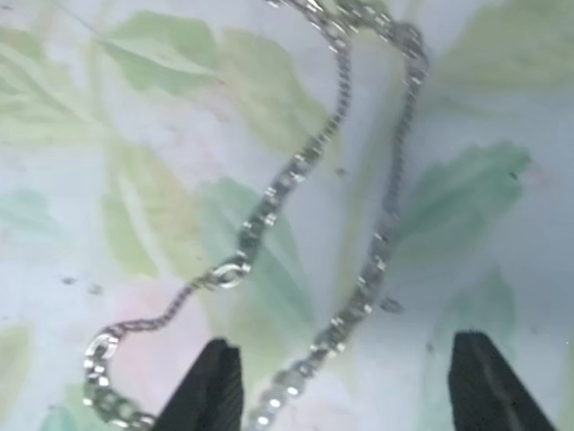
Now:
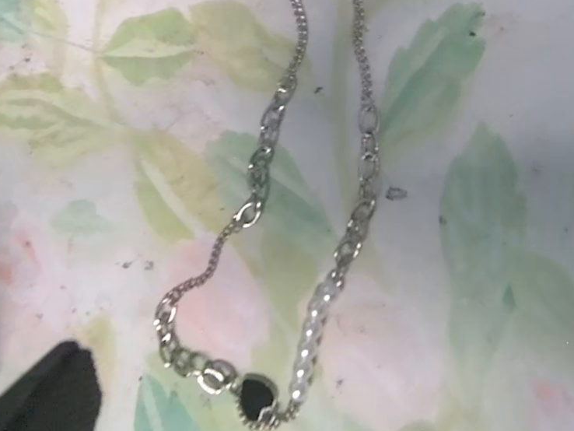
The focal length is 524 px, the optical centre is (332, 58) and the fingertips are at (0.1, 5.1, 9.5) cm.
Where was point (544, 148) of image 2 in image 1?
[547, 312]
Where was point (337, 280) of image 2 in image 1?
[306, 374]
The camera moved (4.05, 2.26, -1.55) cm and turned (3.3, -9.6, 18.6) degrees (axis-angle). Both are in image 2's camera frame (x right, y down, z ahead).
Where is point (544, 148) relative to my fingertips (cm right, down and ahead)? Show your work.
In image 1: (547, 312)
Lens distortion: small
Corrected for the turn = (547, 312) rotated by (-3.3, 9.6, -18.6) degrees = (753, 270)
Parallax in x = 753 - 544 = 209 px
Pixels from centre = 753 - 332 = 421 px
Depth = (focal length · move right - pixels from centre · move ahead) / parallax = (524 · 4.05 - 421 · (-1.55)) / 209 = (2122.2 - (-652.55)) / 209 = 2774.75 / 209 = 13.3 cm
Right of the camera ≈ 5.4 cm
Down from the camera ≈ 2.1 cm
From the fingertips = (right, down, depth) - fingertips = (5.4, 2.1, 13.3) - (0.1, 5.1, 9.5) = (5.3, -3.0, 3.8) cm
Would closing now pinch that exact spot? no
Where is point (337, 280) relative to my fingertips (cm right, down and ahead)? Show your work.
In image 1: (306, 374)
Lens distortion: small
Corrected for the turn = (306, 374) rotated by (-3.3, 9.6, -18.6) degrees = (507, 401)
Parallax in x = 507 - 337 = 170 px
Pixels from centre = 507 - 332 = 175 px
Depth = (focal length · move right - pixels from centre · move ahead) / parallax = (524 · 4.05 - 175 · (-1.55)) / 170 = (2122.2 - (-271.25)) / 170 = 2393.45 / 170 = 14.1 cm
Right of the camera ≈ 0.1 cm
Down from the camera ≈ 5.6 cm
From the fingertips = (right, down, depth) - fingertips = (0.1, 5.6, 14.1) - (0.1, 5.1, 9.5) = (0.0, 0.5, 4.6) cm
Would closing now pinch that exact spot? no
